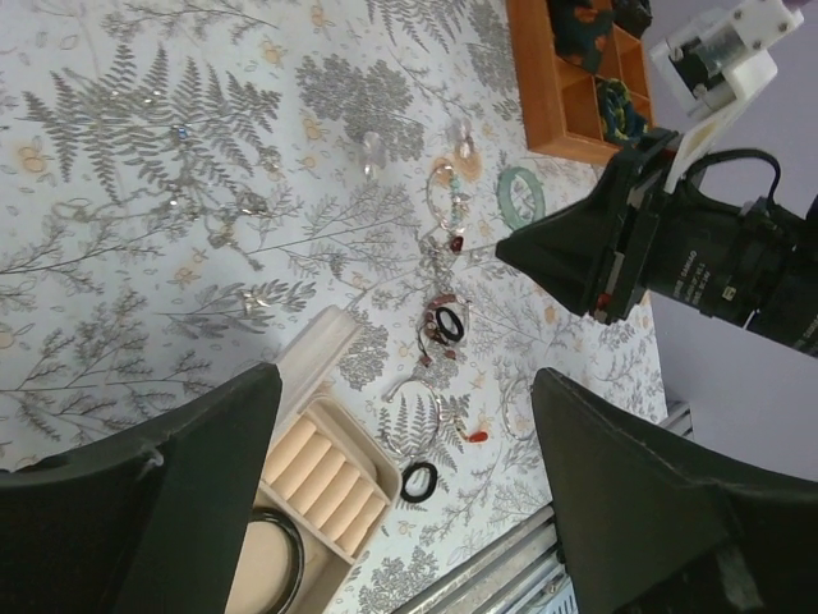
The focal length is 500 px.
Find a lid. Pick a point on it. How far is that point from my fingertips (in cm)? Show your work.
Where the fingertips would meet: pixel (399, 376), depth ≈ 14.9 cm
Lid: pixel (308, 361), depth ≈ 22.6 cm
Forward = object depth - fingertip depth = 22.6 - 14.9 = 7.7 cm
Right of the fingertips ≈ -4.3 cm
Down from the fingertips ≈ 0.3 cm
Straight-line distance = √(forward² + right² + down²) = √(7.7² + (-4.3)² + 0.3²) = 8.8 cm
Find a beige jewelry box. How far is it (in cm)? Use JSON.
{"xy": [327, 476], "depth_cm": 33.5}
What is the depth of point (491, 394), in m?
0.49
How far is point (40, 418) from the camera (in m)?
0.25
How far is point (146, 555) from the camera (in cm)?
7.6
